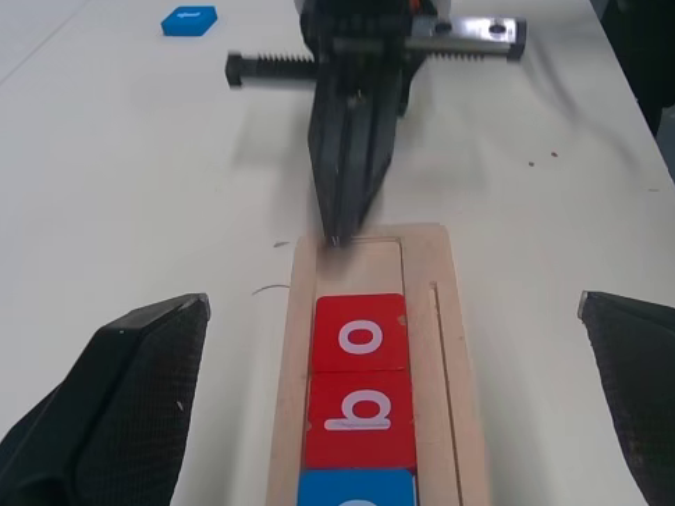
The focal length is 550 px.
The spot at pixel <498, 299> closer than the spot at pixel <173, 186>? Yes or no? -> Yes.
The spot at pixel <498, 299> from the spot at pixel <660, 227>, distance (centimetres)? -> 9 centimeters.
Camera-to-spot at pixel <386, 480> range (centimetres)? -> 14 centimeters.
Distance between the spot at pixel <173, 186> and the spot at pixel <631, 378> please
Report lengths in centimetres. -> 23 centimeters.
